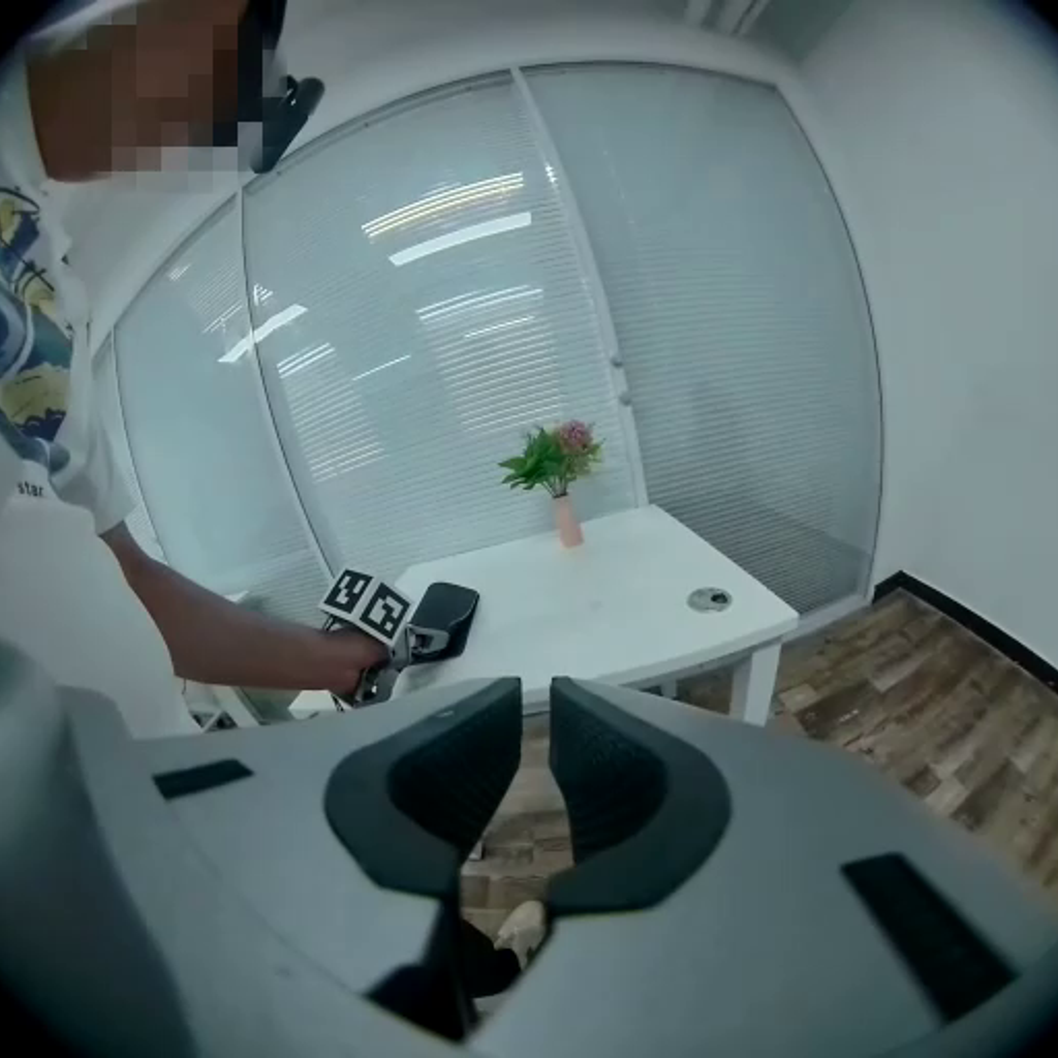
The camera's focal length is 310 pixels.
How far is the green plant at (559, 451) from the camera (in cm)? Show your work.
Actual span ≈ 21.1 cm
Endpoints: (523, 488), (586, 425)
Span in pixels = √((586 − 523)² + (488 − 425)²) = 89 px
Depth = focal length × actual span ÷ span in pixels = 310 × 21.1 ÷ 89 = 73.5 cm
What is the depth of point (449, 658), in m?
0.48
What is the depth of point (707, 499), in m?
0.94
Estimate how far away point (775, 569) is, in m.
1.01
